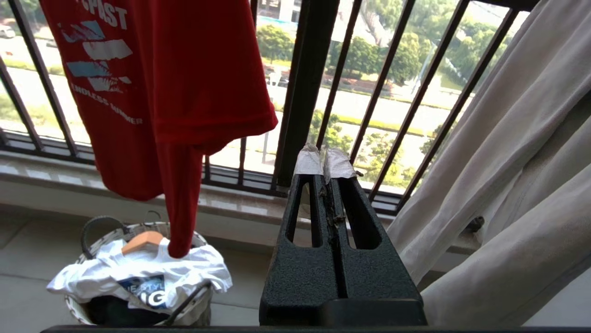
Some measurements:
Operator: distance camera the point at (154,317)
(Unit: millimeters) No need to be exact. Return JSON.
Robot: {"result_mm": 741}
Operator: Can you tell how far the point at (110,312) is from the camera in millimeters? No need to be exact. Return JSON.
Robot: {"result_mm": 754}
Operator: Straight-line distance, the point at (110,312) to the point at (140,305) in millimeters? No need to be exact. Return JSON.
Robot: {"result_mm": 80}
